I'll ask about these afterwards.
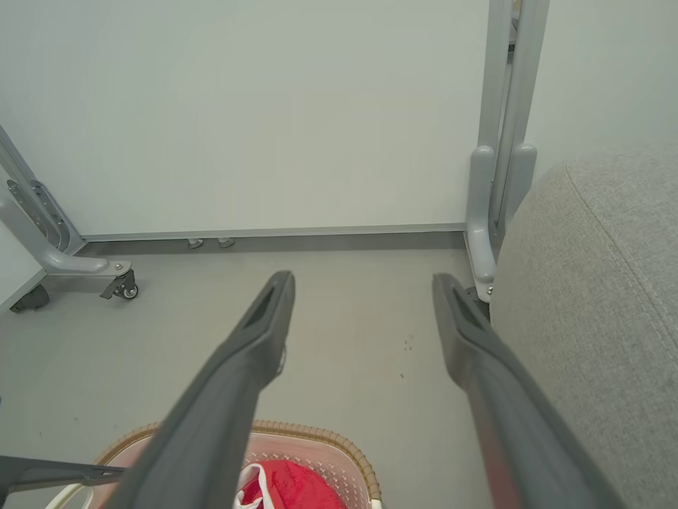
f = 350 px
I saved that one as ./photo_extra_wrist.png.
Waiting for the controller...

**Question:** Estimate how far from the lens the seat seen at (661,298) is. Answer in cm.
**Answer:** 18.9 cm

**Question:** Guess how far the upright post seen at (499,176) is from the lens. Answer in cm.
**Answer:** 61.1 cm

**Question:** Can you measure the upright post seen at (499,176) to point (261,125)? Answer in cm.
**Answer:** 43.8 cm

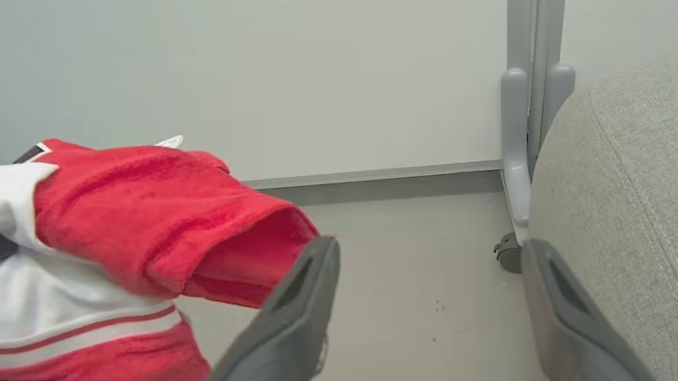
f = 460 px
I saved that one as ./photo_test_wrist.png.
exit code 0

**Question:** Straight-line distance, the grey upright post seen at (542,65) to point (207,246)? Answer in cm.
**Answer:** 59.4 cm

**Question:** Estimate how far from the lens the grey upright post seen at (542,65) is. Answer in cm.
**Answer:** 64.8 cm

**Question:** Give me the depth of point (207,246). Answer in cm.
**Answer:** 22.3 cm

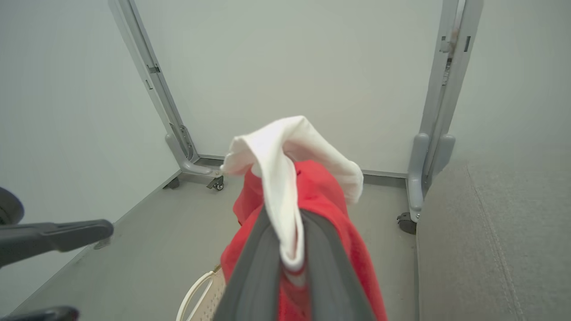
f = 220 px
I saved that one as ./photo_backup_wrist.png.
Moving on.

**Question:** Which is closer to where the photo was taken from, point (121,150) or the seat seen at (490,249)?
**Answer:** the seat seen at (490,249)

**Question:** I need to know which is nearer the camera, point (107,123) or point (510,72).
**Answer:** point (510,72)

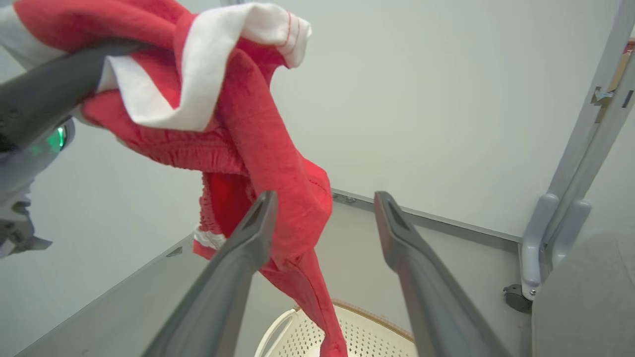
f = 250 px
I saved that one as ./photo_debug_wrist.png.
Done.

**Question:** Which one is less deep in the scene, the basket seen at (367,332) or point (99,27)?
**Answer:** point (99,27)

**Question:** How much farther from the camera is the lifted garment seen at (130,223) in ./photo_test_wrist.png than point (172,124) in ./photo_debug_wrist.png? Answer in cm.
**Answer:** 11.4 cm

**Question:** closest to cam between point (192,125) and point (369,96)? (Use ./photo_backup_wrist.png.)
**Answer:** point (369,96)

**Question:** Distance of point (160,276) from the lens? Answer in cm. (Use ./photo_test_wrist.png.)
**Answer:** 22.2 cm

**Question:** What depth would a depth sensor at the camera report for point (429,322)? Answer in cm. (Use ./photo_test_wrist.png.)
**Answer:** 61.1 cm

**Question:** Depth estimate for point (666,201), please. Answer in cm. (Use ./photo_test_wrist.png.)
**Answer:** 24.7 cm

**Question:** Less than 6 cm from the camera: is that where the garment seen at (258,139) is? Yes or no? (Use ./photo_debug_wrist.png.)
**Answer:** no

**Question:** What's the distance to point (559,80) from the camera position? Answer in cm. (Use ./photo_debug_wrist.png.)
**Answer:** 49.5 cm

